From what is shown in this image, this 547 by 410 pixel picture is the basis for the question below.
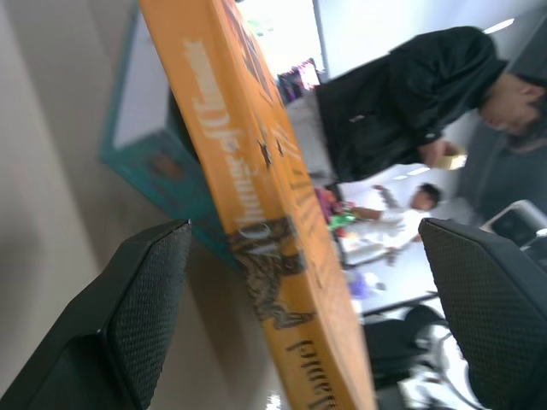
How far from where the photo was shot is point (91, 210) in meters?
0.12

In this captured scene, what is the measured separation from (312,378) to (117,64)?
0.17 meters

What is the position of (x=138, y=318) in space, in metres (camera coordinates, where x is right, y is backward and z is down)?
(-0.026, -0.066, 0.022)

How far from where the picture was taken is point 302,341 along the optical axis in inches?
4.47

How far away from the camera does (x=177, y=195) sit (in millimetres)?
162

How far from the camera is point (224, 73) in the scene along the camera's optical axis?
0.377 ft

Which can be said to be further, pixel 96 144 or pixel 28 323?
pixel 96 144

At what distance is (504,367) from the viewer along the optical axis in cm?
6.5

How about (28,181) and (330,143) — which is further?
(330,143)

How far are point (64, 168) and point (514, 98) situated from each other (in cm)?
116.0

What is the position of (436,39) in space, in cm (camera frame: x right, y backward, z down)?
(46.2, -94.5, -47.6)

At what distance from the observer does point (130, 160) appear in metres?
0.14

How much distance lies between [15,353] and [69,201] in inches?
2.00

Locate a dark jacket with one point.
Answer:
(401,102)

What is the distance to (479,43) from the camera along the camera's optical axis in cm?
93.9

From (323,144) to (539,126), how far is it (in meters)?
0.61

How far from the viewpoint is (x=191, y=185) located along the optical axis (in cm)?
15.6

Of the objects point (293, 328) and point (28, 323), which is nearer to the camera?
point (28, 323)
